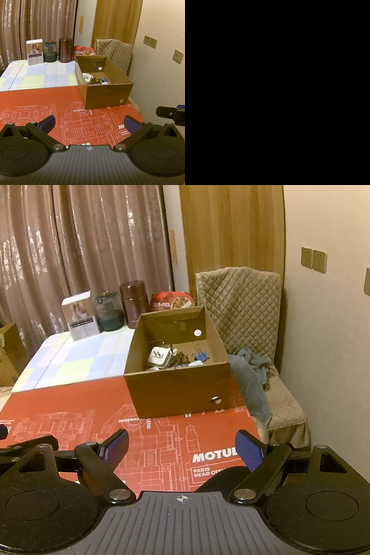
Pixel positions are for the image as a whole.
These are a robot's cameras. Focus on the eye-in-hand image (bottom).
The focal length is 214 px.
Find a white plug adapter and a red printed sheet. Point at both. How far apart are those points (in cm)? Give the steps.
White plug adapter: at (159, 357), depth ≈ 61.0 cm
Red printed sheet: at (69, 407), depth ≈ 54.2 cm
Offset across the image ≈ 29.0 cm
Depth offset = 61.0 - 54.2 = 6.8 cm
Distance = sqrt(offset across the image^2 + depth offset^2) = sqrt(29.0^2 + 6.8^2) = 29.8 cm
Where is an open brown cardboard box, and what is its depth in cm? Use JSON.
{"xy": [182, 390], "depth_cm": 43.5}
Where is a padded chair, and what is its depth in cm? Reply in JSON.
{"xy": [242, 307], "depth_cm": 92.3}
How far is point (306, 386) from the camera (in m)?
0.93
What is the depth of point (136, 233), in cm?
131.2
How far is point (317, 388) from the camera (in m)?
0.84
